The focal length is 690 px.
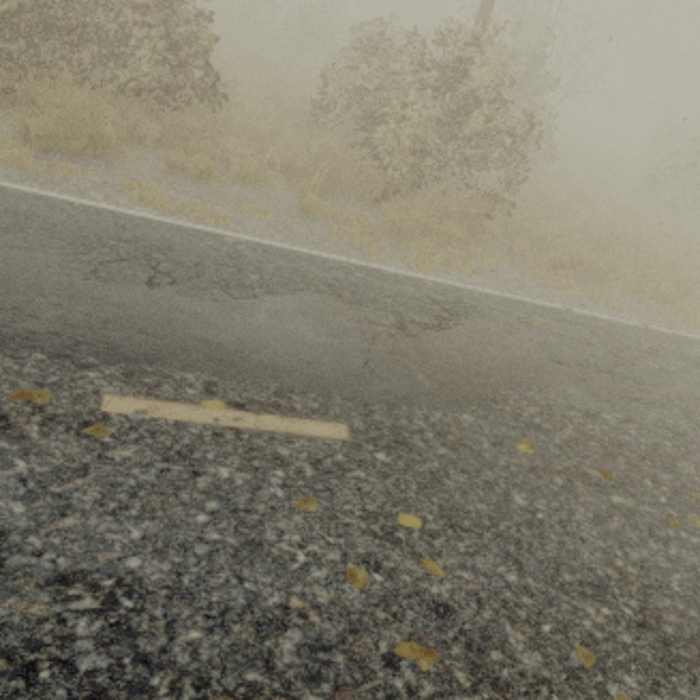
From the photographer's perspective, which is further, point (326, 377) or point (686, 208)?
point (686, 208)

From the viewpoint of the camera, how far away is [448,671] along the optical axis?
3.25 m

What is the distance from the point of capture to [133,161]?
369 inches

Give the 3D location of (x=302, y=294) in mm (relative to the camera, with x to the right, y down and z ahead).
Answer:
(-403, -542, 6579)

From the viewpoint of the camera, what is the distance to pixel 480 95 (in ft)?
36.8

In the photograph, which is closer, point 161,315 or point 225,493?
point 225,493

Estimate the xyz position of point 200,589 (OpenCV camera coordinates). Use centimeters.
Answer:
(-65, 108, 330)

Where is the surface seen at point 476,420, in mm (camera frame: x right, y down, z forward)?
(1011, 541, 5287)

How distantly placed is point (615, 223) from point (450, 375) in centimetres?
1107

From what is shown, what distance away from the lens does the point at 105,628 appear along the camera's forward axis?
304 centimetres

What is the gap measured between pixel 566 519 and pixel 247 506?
2105 millimetres

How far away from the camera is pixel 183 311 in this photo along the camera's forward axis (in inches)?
219

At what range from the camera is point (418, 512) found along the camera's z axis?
4.15 m

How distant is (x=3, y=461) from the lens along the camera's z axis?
3688 mm

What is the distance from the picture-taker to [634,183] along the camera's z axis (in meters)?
22.2

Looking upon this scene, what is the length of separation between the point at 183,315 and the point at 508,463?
272 centimetres

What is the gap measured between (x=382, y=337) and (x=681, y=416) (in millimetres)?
3114

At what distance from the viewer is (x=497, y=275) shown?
9731 mm

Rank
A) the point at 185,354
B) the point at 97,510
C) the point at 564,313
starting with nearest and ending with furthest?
the point at 97,510 < the point at 185,354 < the point at 564,313

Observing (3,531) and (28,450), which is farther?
(28,450)

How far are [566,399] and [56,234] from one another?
471 cm

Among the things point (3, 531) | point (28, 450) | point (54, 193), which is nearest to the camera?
point (3, 531)

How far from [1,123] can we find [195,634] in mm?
8202
